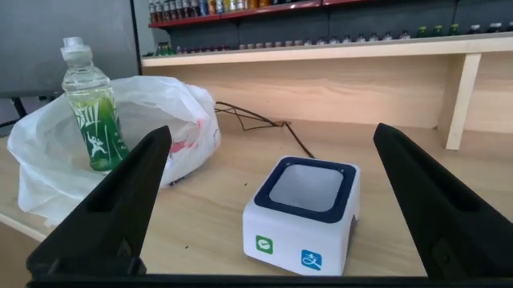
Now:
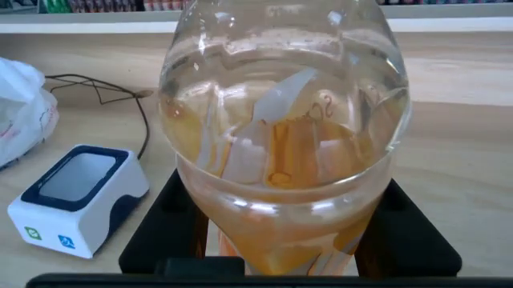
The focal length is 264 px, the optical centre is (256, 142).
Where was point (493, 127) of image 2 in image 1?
out of view
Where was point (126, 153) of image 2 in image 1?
[350, 166]
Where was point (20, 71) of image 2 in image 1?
[195, 93]
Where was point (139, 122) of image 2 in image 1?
[295, 147]
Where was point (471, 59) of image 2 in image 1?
out of view
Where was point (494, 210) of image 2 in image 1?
out of view
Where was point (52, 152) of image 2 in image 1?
[220, 168]
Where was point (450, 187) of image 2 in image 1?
out of view
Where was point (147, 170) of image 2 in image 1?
hidden
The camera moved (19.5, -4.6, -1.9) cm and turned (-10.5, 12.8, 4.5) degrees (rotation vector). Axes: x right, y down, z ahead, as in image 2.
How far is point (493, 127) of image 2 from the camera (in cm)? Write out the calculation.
Same point in image 1: out of view, so can't triangulate
Depth by eye ≈ 43.8 cm
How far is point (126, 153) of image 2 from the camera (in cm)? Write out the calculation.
Same point in image 1: (350, 166)
Lens distortion: small
With the camera's turn undone = (350, 166) rotated by (10.5, -12.8, -4.5) degrees = (287, 113)
Shift in x = 287 − 126 = 161 px
Pixels from centre = 287 − 256 = 31 px
Depth = (focal length × move right − pixels from centre × move ahead) / shift = (264 × 19.5 − 31 × (-1.9)) / 161 = (5148 − (-58.9)) / 161 = 5206.9 / 161 = 32.3 cm
